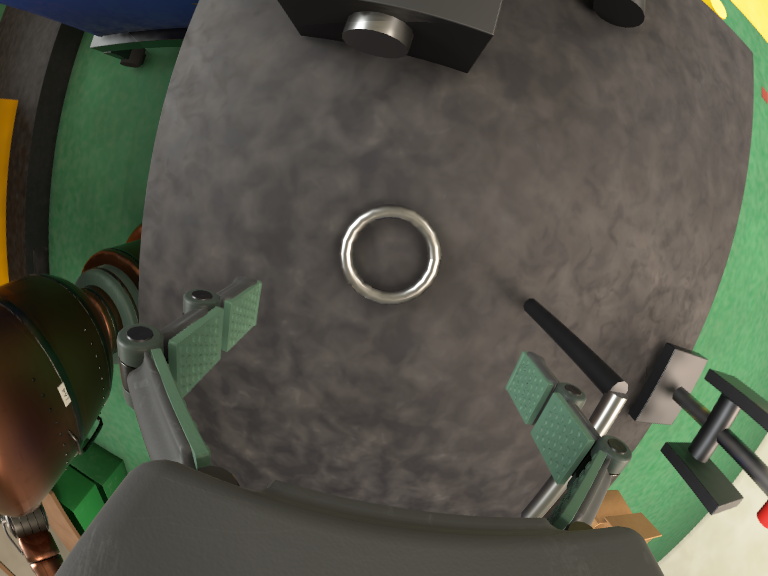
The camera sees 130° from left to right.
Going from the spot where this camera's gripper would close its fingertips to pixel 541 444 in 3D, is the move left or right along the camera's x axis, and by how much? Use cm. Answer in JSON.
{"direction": "right", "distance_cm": 6.5}

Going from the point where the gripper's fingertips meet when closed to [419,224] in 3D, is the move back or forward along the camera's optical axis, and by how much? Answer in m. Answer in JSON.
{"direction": "forward", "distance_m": 0.192}

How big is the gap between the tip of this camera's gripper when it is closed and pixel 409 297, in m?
0.218

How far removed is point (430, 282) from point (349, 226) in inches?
4.31

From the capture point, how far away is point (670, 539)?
1963 millimetres

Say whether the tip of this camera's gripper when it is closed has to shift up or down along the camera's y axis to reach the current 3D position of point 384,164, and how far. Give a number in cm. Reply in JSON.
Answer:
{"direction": "up", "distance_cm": 16.2}

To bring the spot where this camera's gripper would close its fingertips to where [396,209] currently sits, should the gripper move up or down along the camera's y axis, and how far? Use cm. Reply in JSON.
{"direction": "up", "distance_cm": 11.0}

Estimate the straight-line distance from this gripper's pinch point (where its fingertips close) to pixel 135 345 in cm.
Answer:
11.7

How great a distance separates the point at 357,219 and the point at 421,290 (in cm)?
10.7

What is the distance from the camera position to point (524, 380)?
157mm

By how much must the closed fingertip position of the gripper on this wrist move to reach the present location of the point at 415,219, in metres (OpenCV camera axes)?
(0.030, -0.099, 0.190)

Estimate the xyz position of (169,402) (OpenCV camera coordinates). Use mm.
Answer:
(-52, 28, 68)

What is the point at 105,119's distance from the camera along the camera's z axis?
1049 millimetres

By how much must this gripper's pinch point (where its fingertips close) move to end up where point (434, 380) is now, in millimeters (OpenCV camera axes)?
(63, 96, 264)

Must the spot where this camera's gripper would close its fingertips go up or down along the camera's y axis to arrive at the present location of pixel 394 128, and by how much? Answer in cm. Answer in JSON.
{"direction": "up", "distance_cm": 20.1}

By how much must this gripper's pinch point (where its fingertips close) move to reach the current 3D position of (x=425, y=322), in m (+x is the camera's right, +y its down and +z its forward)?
(0.047, 0.016, 0.241)

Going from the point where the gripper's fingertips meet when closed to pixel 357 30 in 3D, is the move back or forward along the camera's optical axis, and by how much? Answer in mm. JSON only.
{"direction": "forward", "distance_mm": 72}

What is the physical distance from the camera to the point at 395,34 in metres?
0.241

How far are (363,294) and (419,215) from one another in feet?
0.356

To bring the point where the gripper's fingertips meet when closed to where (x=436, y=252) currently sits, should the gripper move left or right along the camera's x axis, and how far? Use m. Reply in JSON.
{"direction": "right", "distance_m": 0.054}
